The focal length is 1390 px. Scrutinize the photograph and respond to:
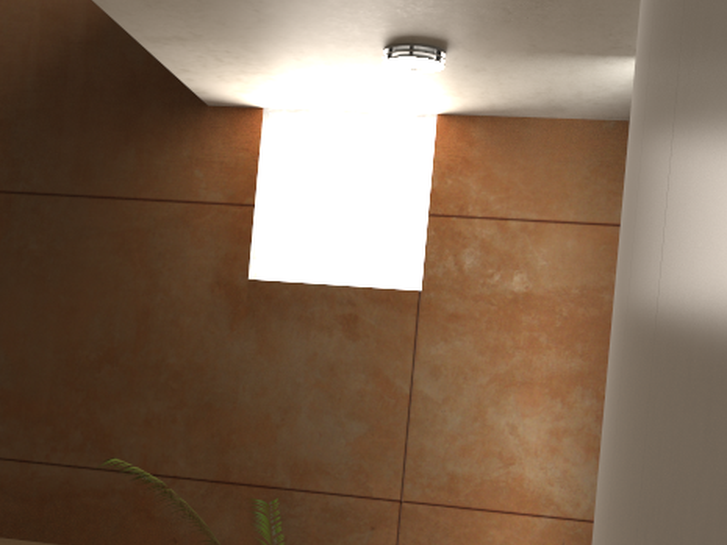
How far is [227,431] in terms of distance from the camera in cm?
478

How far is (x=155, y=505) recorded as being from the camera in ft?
15.7

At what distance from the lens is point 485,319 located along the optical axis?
4.70 metres

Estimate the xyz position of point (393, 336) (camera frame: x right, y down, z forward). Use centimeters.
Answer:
(10, 22, 474)

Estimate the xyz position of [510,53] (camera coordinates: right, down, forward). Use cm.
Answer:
(40, -60, 397)

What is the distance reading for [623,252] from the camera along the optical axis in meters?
2.74

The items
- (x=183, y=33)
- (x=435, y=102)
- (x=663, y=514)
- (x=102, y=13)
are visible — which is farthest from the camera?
(x=102, y=13)

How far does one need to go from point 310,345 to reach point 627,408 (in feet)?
9.50

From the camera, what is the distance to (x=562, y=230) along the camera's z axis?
185 inches

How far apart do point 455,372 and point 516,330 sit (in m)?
0.24

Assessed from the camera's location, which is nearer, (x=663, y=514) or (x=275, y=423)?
(x=663, y=514)

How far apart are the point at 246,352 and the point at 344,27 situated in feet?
4.63

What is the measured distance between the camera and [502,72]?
4183mm

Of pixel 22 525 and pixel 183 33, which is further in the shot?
pixel 22 525

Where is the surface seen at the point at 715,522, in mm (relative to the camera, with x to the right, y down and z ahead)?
(189, 136, 767)

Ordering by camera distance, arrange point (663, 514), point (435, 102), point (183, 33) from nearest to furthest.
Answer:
point (663, 514), point (183, 33), point (435, 102)

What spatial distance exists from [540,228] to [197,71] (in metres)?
1.24

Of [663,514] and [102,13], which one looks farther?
[102,13]

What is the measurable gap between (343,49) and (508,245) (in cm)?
103

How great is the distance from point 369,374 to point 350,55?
1.16 metres

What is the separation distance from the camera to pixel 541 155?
4.73m

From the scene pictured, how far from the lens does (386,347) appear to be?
4734mm

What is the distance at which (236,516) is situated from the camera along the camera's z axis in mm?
4742
